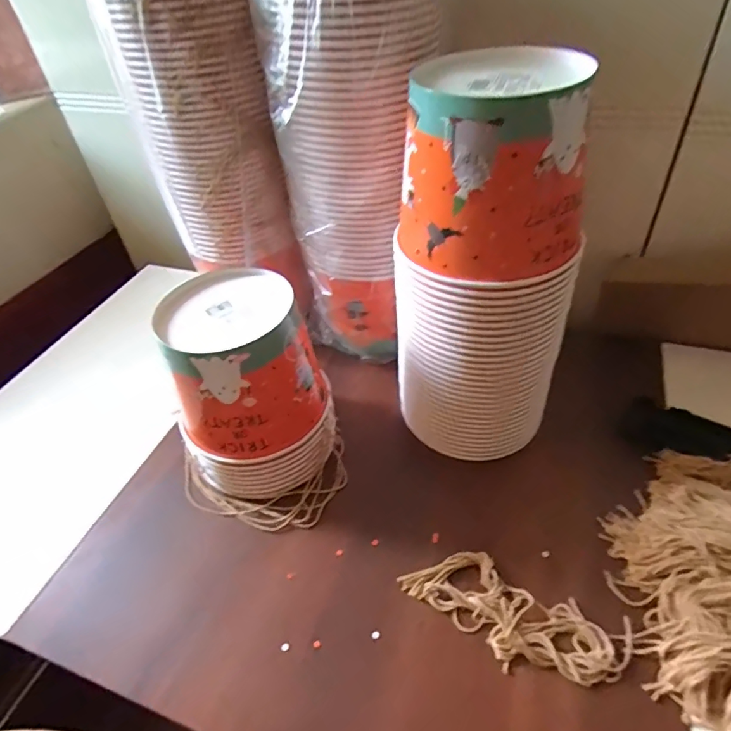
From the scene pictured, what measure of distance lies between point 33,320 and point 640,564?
3.232 feet

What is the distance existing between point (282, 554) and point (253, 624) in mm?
65

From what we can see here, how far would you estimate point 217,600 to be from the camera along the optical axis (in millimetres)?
460

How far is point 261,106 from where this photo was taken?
54.0 cm

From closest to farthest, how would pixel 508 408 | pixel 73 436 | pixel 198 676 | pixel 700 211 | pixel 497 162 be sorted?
1. pixel 497 162
2. pixel 198 676
3. pixel 508 408
4. pixel 700 211
5. pixel 73 436

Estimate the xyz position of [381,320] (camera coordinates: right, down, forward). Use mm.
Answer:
(20, -57, 637)

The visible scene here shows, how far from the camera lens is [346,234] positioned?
21.30 inches

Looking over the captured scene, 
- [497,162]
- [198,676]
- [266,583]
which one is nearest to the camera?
[497,162]

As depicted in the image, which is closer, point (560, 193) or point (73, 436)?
point (560, 193)

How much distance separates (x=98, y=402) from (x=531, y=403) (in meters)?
0.650

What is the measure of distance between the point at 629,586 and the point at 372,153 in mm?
462

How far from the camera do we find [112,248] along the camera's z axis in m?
0.940

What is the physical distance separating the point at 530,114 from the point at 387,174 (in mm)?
200

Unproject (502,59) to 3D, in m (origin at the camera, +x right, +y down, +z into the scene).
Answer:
(0.107, -0.240, 0.392)

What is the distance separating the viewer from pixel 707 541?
42.3cm

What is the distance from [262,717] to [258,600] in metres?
0.089

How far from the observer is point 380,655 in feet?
1.387

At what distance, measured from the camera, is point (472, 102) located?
329 millimetres

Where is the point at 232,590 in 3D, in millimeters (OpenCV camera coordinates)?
(-124, 210, 467)

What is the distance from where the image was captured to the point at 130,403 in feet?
2.693

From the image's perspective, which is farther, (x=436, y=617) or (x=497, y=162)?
(x=436, y=617)

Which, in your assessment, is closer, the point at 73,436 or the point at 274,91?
the point at 274,91

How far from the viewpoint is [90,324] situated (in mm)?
798
